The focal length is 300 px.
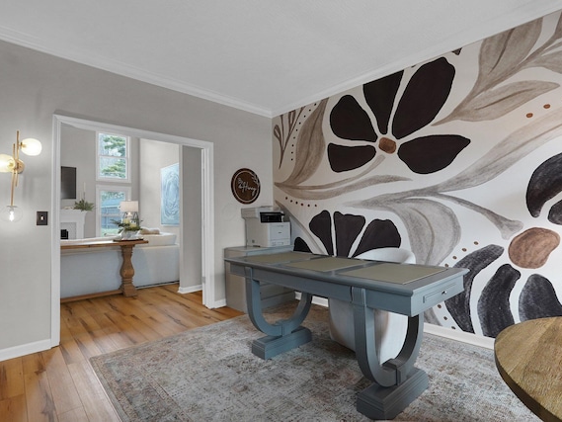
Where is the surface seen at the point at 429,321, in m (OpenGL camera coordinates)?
(1.36, -1.01, -2.78)

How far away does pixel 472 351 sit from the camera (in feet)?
7.70

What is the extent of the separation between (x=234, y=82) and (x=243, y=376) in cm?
289

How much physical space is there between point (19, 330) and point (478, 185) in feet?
12.6

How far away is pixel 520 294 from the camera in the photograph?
2.26 metres

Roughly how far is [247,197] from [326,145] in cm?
121

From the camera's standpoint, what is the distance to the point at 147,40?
2570 mm

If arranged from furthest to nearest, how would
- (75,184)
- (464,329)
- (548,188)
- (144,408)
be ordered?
(75,184), (464,329), (548,188), (144,408)

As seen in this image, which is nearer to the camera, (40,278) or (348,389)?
(348,389)

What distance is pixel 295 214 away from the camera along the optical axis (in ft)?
13.1

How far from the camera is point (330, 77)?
3.31 meters

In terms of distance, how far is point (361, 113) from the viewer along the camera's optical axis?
327 centimetres

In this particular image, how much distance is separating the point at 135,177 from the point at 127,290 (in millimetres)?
5179

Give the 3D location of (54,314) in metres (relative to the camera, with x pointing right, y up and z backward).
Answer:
(-1.90, -0.87, -2.58)

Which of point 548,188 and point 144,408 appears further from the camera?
point 548,188

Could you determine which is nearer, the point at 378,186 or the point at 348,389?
the point at 348,389

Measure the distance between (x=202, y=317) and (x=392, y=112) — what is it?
289 cm

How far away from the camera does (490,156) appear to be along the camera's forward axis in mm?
2396

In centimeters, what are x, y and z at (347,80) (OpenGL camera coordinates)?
(73, 144, -335)

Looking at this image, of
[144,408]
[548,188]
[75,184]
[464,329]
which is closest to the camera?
[144,408]

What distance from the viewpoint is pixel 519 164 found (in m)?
2.26

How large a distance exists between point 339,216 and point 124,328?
250 centimetres

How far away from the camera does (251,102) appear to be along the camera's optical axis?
3958 mm
